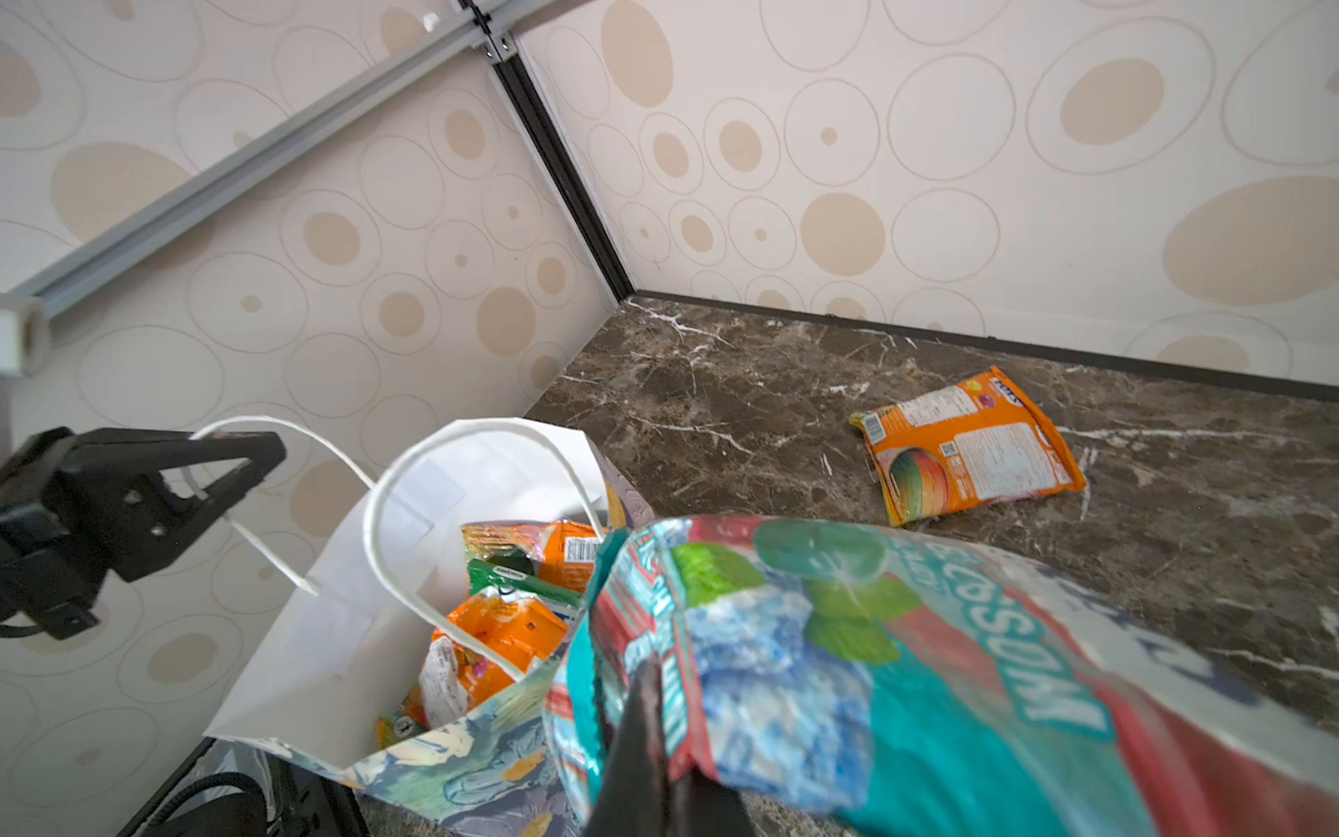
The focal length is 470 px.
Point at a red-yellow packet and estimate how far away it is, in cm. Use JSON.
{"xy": [964, 446], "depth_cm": 42.1}
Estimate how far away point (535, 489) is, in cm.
36.8
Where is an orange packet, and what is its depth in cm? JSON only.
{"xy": [518, 629], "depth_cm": 27.4}
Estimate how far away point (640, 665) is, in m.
0.087
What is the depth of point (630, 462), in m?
0.607
